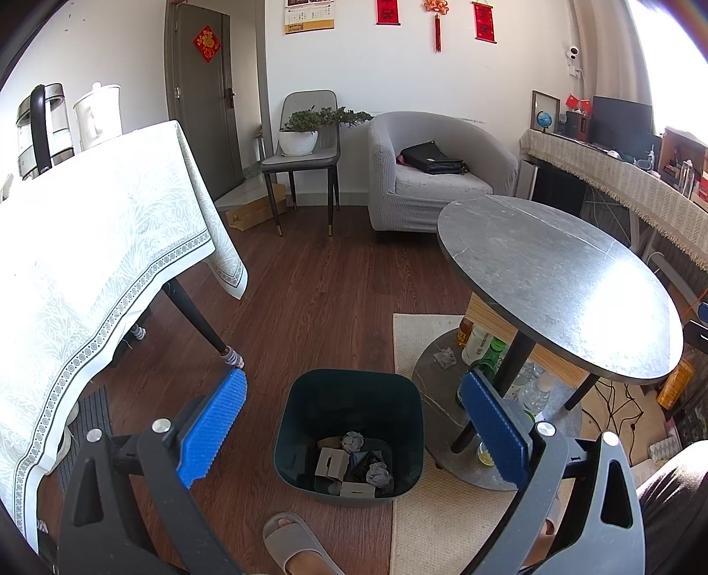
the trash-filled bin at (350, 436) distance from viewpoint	59.2 centimeters
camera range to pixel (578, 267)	28.9 centimeters
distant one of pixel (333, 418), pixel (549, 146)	Pixel (549, 146)
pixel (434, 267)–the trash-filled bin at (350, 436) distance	86.9 centimeters
